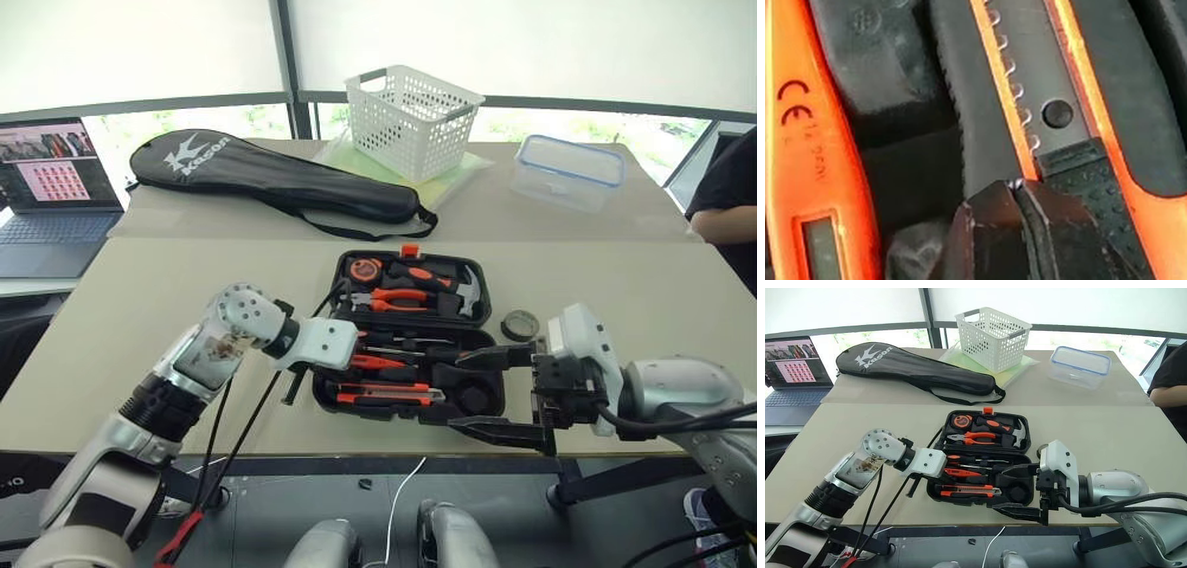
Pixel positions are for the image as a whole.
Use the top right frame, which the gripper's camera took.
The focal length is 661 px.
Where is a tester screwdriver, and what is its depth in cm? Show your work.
Location: (815, 271)
Opposite edges: (772, 253), (878, 238)
Span in the image = sqrt((878 - 772)**2 + (253 - 238)**2) = 107 px
True span ~ 1.7 cm
Distance = focal length * true span / span in the image = 661 * 1.7 / 107 = 10.5 cm
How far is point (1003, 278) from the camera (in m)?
0.069
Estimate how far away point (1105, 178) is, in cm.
10.2
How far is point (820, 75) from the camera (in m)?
0.113
